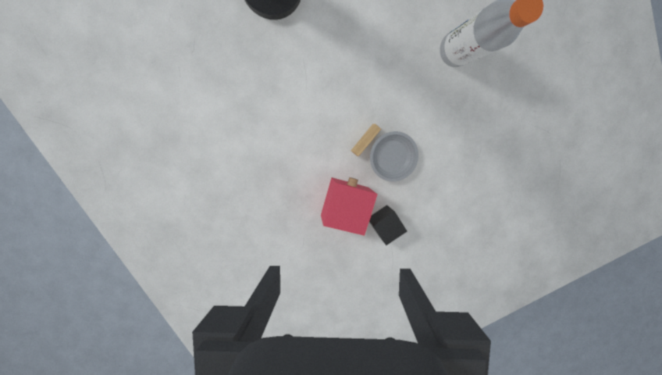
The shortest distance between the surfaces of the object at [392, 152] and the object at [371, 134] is 0.6 cm.
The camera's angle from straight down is 13 deg.
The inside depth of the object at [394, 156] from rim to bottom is 1.2 cm.
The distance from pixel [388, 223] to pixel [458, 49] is 27.6 cm.
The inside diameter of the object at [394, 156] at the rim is 7.3 cm.
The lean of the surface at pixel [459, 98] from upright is 90 deg.
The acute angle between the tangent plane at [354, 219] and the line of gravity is 90 deg.
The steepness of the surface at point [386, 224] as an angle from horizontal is 0 deg.
